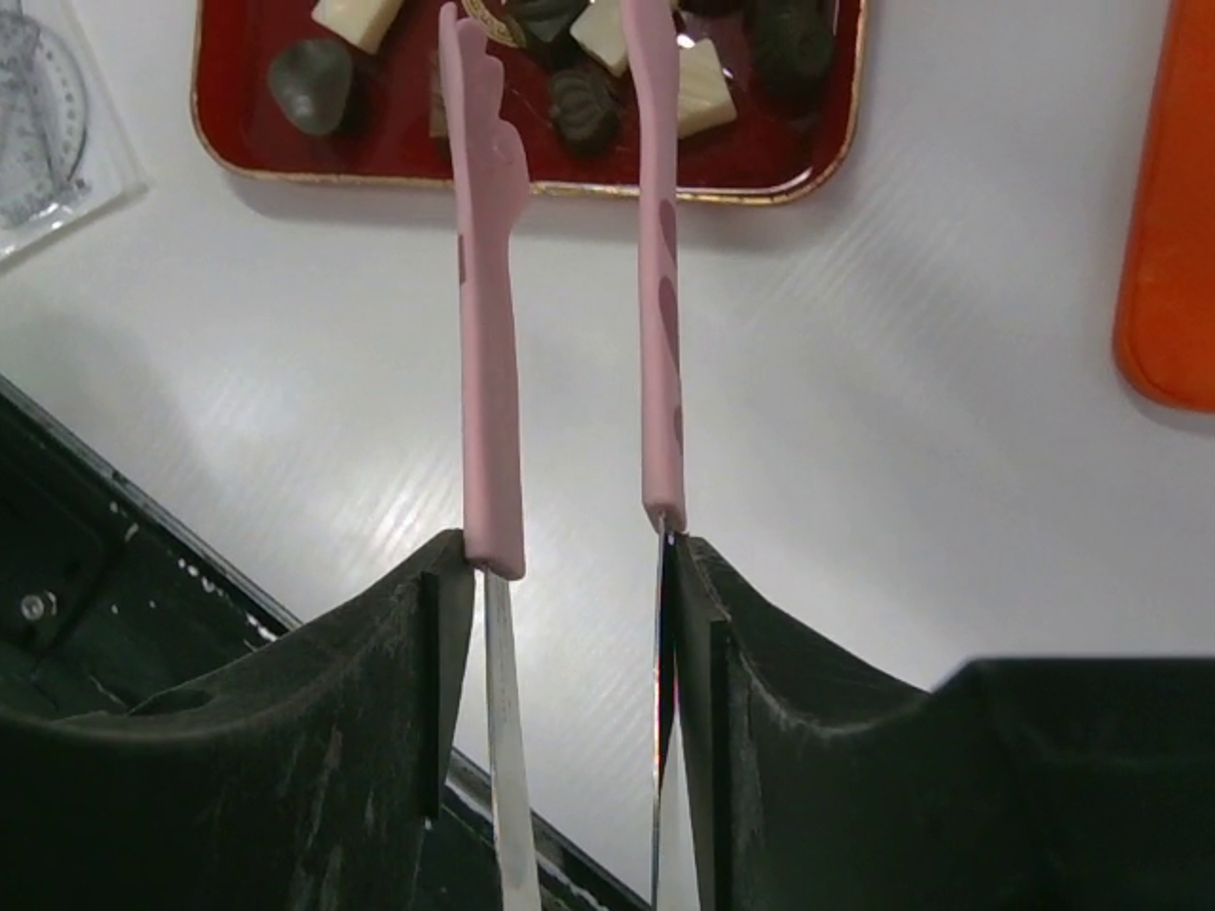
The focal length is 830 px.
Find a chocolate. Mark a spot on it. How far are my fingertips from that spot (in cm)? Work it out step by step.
Where the fingertips would meet: pixel (571, 555), depth ≈ 14.9 cm
Chocolate: pixel (585, 118), depth ≈ 28.6 cm
Ahead = object depth - fingertip depth = 28.6 - 14.9 = 13.7 cm
Right of the fingertips ≈ -0.1 cm
Down from the fingertips ≈ -13.4 cm
Total distance = sqrt(ahead^2 + right^2 + down^2) = sqrt(13.7^2 + (-0.1)^2 + (-13.4)^2) = 19.2 cm
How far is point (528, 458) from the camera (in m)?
0.308
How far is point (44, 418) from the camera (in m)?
0.335
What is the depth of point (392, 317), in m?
0.315
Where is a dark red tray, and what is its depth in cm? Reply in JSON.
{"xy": [758, 160], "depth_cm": 28.9}
